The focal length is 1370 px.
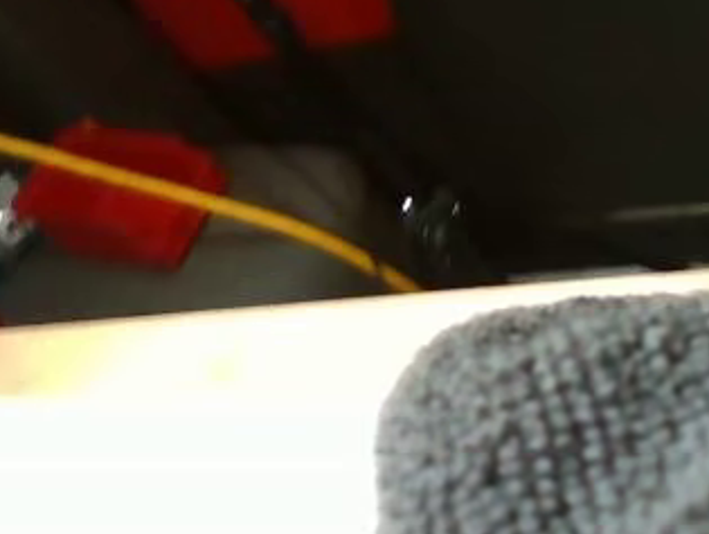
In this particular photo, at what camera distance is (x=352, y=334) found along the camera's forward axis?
2.350 ft

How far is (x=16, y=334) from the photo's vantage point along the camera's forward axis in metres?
0.881

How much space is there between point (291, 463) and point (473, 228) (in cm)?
64.7

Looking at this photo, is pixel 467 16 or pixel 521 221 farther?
pixel 521 221

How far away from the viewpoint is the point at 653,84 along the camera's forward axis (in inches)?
50.01

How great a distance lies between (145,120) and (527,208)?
41.6 centimetres

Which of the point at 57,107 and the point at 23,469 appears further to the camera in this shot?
the point at 57,107

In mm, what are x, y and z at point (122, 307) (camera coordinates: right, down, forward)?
(-213, 38, 1291)

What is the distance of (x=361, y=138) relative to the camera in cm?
120.6

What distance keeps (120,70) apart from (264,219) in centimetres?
22.9

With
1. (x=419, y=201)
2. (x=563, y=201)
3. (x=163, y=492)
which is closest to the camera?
(x=163, y=492)

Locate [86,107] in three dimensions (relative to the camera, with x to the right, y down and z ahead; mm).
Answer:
(-248, -148, 1307)

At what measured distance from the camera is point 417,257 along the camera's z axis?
1.276 meters

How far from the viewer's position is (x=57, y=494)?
0.767 meters

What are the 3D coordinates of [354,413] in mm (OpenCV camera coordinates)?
(0, 73, 682)

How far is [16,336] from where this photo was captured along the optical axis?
87.9cm

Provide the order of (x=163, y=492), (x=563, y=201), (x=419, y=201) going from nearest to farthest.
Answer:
(x=163, y=492) < (x=419, y=201) < (x=563, y=201)

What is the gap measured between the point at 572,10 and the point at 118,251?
0.476m

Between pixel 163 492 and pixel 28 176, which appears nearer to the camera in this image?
pixel 163 492

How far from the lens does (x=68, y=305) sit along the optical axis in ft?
4.396

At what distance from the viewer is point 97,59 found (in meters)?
1.305

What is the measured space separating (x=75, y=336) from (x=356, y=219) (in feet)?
1.398

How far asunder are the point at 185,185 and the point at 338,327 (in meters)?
0.583
